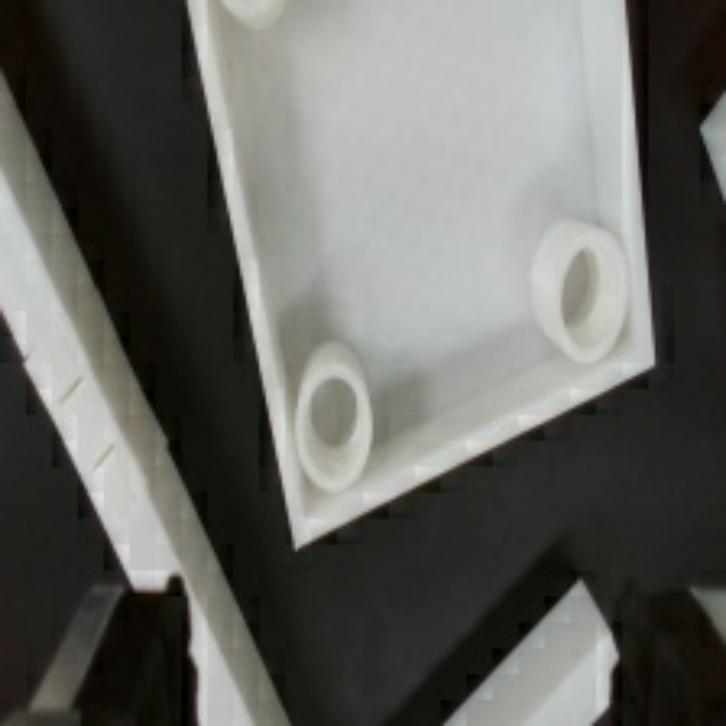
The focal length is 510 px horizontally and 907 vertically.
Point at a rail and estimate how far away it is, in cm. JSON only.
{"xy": [98, 422], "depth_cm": 20.8}
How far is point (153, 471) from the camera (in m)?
0.22
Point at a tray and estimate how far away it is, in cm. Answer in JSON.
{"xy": [422, 196], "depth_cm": 23.1}
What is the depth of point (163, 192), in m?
0.22
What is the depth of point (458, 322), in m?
0.24
